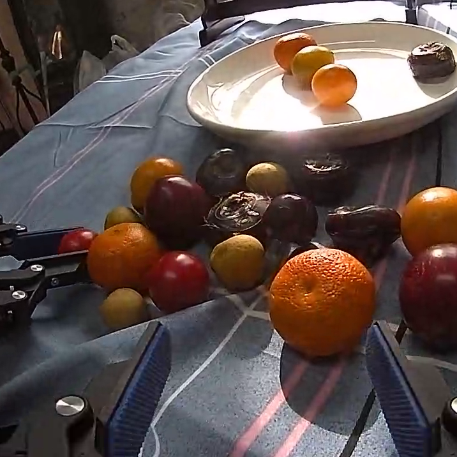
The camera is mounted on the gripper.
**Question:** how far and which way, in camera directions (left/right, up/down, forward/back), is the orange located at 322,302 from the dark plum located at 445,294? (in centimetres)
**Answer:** left 4.5 cm, down 0.3 cm, forward 1.1 cm

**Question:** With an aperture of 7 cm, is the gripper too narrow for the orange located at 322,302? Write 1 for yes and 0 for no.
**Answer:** 0

